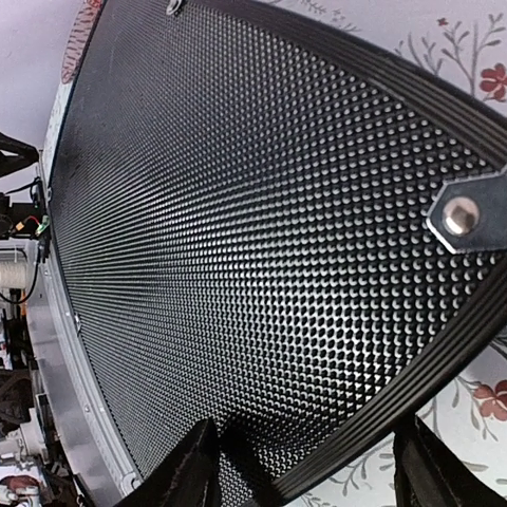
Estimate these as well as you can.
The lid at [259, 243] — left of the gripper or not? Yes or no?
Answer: Yes
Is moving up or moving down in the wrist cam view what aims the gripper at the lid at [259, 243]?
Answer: Up
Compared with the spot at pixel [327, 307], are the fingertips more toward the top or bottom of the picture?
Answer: Bottom
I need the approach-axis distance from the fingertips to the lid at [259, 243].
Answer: 1.6 cm
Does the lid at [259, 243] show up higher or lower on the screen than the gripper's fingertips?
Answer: Higher
